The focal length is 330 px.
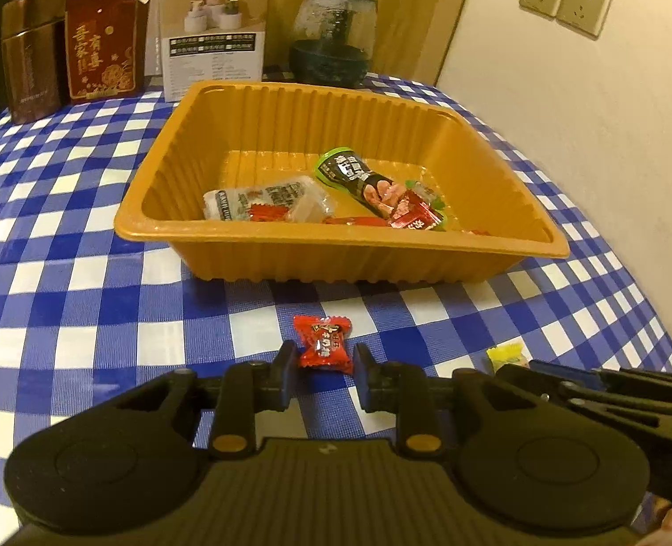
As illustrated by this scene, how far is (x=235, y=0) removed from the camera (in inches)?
10.86

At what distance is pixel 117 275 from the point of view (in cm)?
17.8

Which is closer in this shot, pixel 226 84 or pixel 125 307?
pixel 125 307

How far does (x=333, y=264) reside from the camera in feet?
0.600

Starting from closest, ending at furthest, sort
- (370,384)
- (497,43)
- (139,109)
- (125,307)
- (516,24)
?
(370,384) → (125,307) → (139,109) → (516,24) → (497,43)

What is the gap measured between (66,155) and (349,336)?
0.333 m

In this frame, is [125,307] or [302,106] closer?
[125,307]

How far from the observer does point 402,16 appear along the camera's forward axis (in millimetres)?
469

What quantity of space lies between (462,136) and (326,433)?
284mm

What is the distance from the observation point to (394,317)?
201mm

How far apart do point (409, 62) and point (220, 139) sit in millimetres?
484

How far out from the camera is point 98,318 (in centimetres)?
15.6

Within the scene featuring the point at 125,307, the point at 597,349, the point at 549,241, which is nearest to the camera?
the point at 125,307

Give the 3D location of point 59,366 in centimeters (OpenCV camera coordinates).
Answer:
(-15.2, 5.3, 12.9)

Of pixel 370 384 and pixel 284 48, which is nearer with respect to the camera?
pixel 370 384

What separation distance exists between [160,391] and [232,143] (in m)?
0.263

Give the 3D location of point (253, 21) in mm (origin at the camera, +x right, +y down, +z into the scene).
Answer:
(-98, -306, 306)

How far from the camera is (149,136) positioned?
0.288 m

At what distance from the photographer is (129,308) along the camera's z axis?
16.6 cm

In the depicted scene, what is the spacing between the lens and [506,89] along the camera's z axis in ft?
1.491

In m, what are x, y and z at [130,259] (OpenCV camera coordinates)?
(-0.136, -0.009, 0.189)

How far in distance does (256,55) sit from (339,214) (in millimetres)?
269

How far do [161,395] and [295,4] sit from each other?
0.569 m
